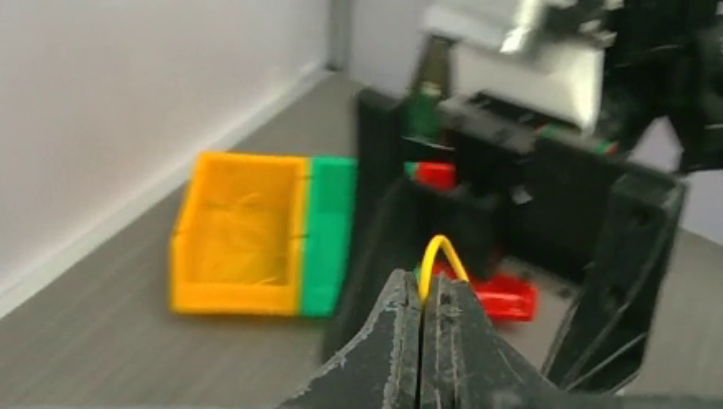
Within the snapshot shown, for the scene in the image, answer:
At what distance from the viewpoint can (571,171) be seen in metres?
0.26

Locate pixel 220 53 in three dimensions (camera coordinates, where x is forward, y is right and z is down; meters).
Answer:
(0.898, -0.169, -0.184)

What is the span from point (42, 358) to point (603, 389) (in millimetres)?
577

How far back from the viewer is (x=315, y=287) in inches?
28.35

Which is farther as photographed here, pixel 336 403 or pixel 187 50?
pixel 187 50

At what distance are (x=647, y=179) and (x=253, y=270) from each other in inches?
23.38

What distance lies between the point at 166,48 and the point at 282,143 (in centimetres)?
20.5

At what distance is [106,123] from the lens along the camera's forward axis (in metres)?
0.79

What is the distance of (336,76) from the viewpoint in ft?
3.56

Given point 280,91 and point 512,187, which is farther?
point 280,91

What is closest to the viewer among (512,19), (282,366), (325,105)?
(512,19)

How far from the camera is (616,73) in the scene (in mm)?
314

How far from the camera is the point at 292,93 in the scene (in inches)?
41.04

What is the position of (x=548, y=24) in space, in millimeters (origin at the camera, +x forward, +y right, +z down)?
(235, 63, -61)

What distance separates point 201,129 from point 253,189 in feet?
0.47

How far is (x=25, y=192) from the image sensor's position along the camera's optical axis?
2.428 feet

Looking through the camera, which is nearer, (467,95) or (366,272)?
(467,95)

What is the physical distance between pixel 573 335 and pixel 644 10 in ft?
0.46

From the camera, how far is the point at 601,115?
1.012 ft

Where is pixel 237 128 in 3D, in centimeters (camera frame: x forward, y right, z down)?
(97.9, -16.2, -10.2)

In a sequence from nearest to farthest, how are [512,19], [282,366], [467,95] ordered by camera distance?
1. [512,19]
2. [467,95]
3. [282,366]

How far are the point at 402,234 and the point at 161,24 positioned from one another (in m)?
0.56

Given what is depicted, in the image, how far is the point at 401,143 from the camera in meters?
0.30
